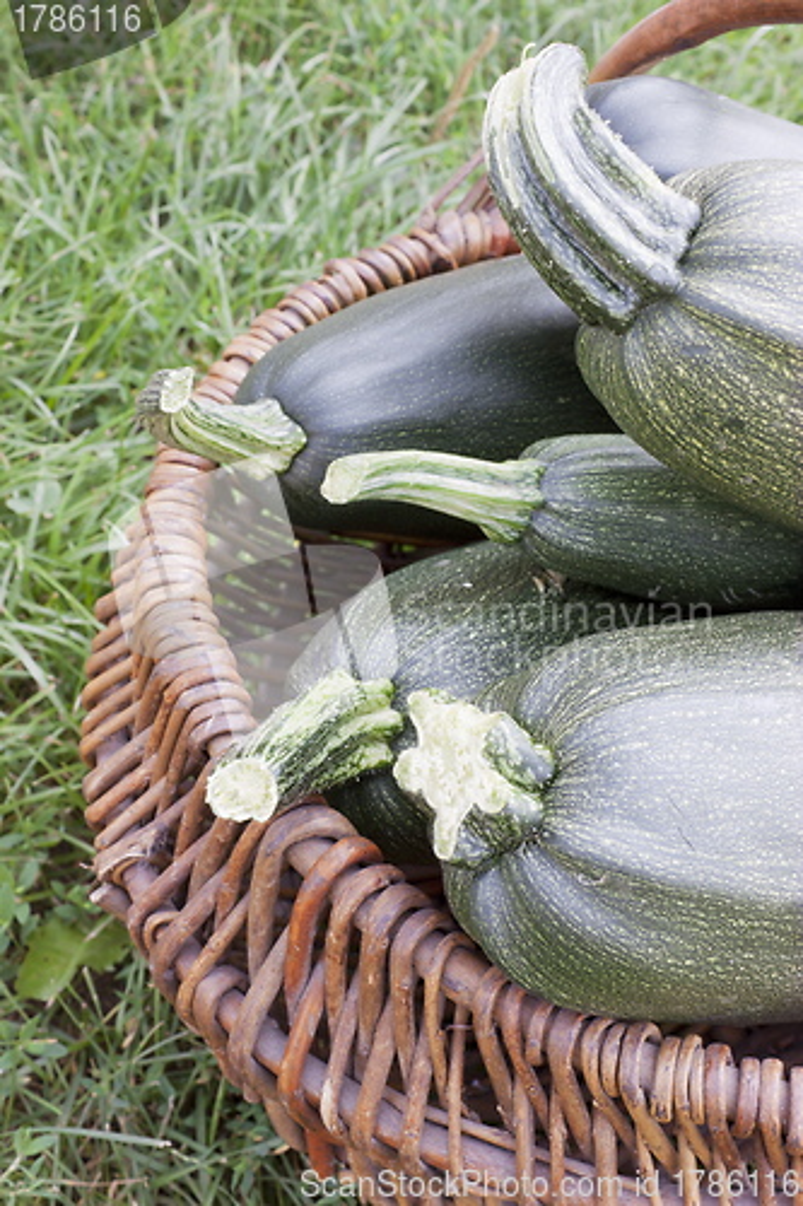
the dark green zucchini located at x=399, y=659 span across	107mm
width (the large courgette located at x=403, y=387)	106mm
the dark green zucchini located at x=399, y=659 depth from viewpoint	659mm
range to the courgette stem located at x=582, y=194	588mm
